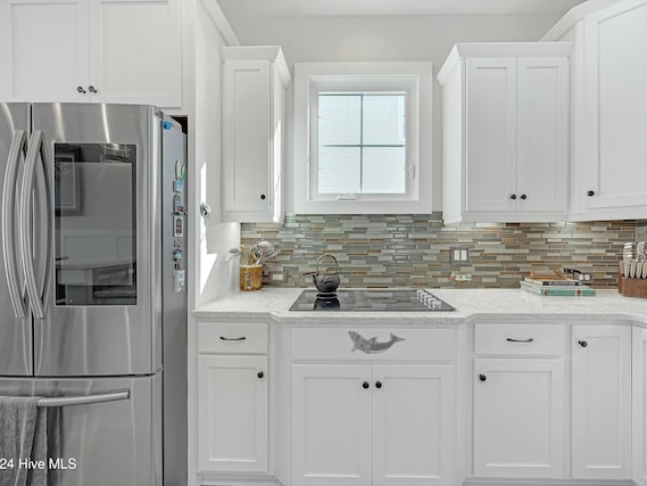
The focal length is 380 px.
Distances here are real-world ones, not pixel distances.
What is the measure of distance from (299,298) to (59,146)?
1302 millimetres

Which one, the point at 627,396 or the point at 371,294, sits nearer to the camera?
the point at 627,396

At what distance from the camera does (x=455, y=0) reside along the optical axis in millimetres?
2392

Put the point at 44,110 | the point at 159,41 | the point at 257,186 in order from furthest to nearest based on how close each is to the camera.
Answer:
the point at 257,186 > the point at 159,41 > the point at 44,110

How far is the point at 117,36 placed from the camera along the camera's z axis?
1.86 metres

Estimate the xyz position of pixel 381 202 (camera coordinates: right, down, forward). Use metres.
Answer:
(0.38, -0.27, 2.48)

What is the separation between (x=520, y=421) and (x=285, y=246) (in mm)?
1643

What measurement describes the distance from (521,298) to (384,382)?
0.97 m

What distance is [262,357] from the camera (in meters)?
1.84

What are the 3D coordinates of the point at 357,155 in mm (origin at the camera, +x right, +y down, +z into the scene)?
(231, -586, 2550)

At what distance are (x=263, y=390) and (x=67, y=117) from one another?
4.74ft

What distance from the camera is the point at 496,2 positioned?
239 centimetres

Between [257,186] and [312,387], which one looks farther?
[257,186]

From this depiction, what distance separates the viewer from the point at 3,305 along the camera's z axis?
159 cm

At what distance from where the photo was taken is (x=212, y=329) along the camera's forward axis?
73.7 inches

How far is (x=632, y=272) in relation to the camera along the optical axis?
211cm

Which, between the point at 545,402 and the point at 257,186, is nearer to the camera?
the point at 545,402

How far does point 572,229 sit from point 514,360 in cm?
118

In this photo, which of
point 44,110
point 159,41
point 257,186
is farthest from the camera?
point 257,186

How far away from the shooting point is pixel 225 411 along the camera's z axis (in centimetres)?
185

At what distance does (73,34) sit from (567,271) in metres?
3.04

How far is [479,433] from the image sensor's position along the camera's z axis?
1.77 metres

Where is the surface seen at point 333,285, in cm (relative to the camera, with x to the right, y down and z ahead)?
(6, 24, 217)
